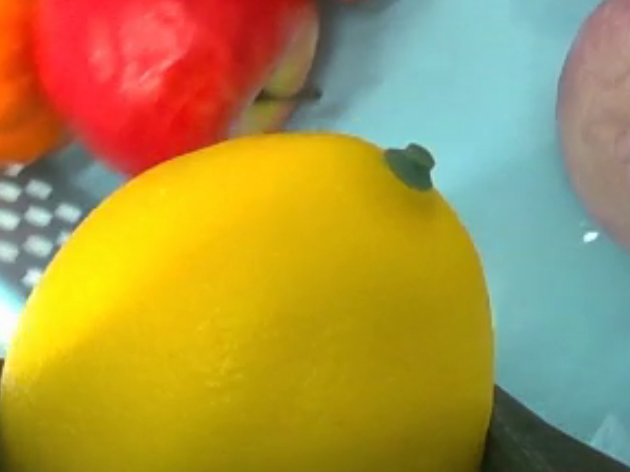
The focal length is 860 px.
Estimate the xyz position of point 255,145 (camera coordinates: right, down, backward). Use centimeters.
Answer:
(-0.8, -1.1, -11.0)

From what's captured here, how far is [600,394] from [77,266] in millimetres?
191

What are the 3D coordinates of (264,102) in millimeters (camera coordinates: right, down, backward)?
(-15, -38, -248)

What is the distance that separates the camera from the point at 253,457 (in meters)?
0.095

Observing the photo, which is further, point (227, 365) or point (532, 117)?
point (532, 117)

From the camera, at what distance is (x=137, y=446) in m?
0.095

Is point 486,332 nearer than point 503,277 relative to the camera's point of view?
Yes

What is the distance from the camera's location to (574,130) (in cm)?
21.5

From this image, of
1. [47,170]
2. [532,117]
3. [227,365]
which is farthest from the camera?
[47,170]

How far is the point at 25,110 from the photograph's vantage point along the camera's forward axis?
0.256m

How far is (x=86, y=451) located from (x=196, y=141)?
140mm

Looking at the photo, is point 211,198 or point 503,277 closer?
point 211,198

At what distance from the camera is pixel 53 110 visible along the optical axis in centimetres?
26.3

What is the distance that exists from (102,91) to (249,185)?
5.29 inches

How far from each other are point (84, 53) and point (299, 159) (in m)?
0.137

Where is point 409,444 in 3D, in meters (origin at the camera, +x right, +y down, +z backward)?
(0.011, 0.024, -0.100)

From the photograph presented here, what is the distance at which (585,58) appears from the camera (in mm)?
208

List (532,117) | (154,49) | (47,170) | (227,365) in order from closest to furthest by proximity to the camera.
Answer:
(227,365) → (154,49) → (532,117) → (47,170)

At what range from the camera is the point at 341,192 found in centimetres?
10.2

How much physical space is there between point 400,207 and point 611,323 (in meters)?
0.168

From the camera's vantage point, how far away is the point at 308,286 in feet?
0.317

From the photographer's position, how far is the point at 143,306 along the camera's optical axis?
0.097m
